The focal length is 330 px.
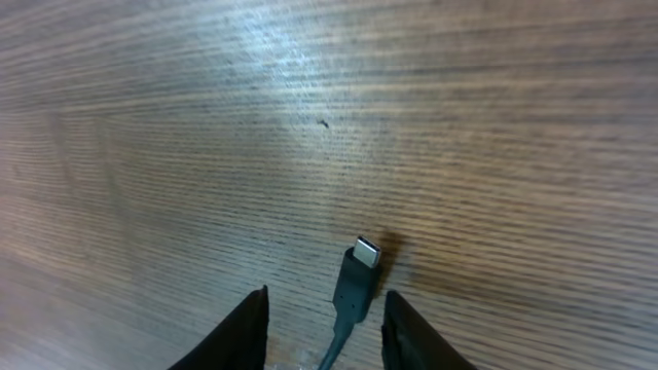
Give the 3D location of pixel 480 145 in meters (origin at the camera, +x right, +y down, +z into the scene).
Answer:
(0.040, -0.010, 0.086)

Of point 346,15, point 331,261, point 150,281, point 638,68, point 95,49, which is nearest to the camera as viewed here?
point 638,68

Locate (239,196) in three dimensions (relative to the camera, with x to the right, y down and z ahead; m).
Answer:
(-0.033, 0.005, 0.126)

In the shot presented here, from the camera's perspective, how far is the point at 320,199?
11.1cm

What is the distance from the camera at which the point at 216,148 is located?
0.125 meters

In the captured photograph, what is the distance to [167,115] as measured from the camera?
5.22 inches

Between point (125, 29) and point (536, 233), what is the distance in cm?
15.9

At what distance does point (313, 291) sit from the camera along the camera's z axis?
0.401 ft

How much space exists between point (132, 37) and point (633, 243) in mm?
173

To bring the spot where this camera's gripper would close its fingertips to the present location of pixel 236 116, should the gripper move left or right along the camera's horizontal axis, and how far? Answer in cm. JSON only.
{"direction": "left", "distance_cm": 3.1}

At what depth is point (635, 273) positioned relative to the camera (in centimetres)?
7.9

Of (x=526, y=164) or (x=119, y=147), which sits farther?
(x=119, y=147)

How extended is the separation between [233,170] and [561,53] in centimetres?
10.4

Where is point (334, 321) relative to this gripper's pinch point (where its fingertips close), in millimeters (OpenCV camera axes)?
(4, 15, 27)

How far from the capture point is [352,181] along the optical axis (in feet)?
0.343

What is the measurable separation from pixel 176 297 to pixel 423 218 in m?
0.126

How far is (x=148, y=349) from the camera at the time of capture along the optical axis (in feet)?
0.600

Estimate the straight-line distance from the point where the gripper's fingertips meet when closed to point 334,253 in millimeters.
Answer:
23

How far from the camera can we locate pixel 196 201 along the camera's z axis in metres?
0.137

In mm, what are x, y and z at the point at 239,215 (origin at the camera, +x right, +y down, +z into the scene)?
(-33, 12, 129)

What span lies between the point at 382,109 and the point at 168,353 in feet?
0.556

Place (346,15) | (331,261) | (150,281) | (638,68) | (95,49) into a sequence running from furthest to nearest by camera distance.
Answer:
(150,281), (95,49), (331,261), (346,15), (638,68)

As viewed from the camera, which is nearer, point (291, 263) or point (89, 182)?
point (291, 263)

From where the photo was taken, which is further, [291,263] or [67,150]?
[67,150]

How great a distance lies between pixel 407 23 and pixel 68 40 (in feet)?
0.495

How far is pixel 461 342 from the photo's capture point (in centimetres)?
10.2

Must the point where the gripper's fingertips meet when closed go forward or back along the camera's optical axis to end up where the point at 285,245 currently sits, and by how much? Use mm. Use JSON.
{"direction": "forward", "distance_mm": 28}
